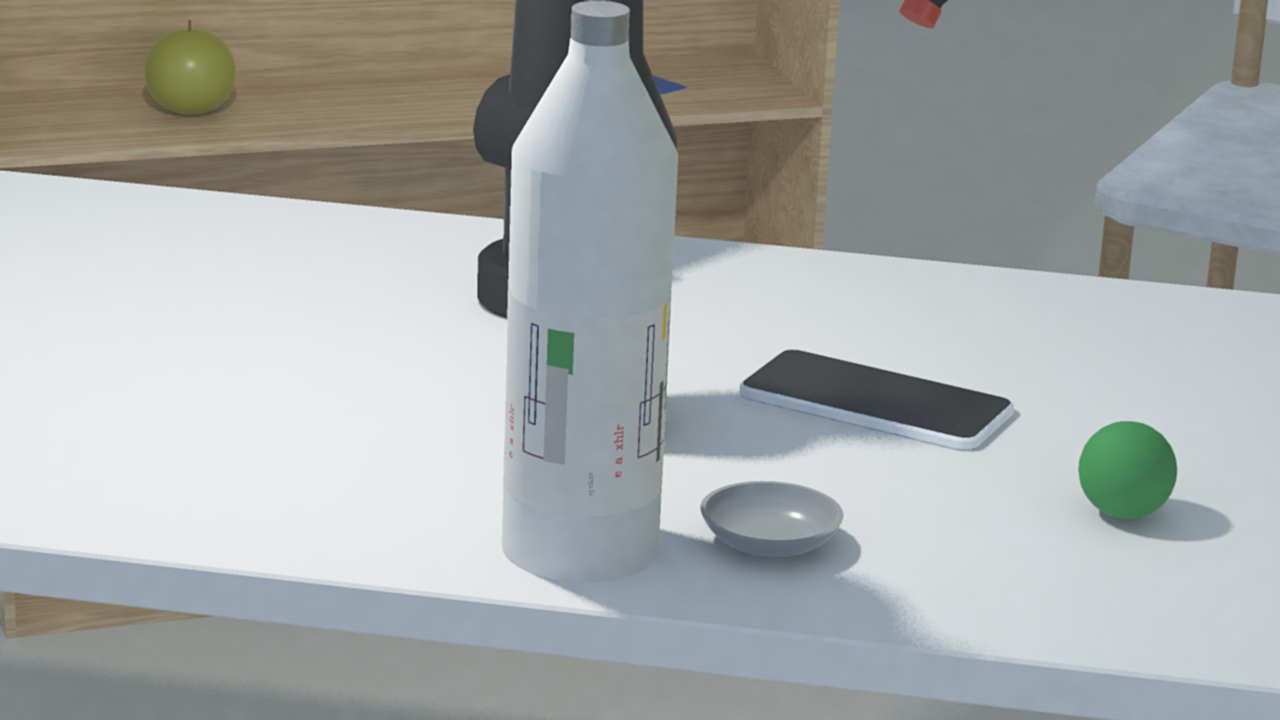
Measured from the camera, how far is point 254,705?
2.81 m

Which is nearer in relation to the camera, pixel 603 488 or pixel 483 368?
pixel 603 488

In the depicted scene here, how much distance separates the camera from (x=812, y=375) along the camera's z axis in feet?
6.42

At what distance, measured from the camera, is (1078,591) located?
1.71 m

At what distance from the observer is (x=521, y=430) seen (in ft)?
5.50

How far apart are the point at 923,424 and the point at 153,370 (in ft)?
1.58

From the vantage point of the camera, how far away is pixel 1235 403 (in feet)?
6.45

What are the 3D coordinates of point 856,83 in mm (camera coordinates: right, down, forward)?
(323, -413, 4635)

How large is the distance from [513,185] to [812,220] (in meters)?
1.39

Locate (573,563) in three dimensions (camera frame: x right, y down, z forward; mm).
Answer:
(-36, 111, 1689)

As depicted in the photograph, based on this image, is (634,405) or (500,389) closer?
(634,405)

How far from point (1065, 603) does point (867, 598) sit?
0.356ft

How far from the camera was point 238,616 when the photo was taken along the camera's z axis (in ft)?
5.57

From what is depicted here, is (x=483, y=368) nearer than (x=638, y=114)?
No

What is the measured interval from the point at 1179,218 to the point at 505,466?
123.1 centimetres

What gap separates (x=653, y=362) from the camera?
1663 millimetres

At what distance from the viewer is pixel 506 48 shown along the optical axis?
3.04 m
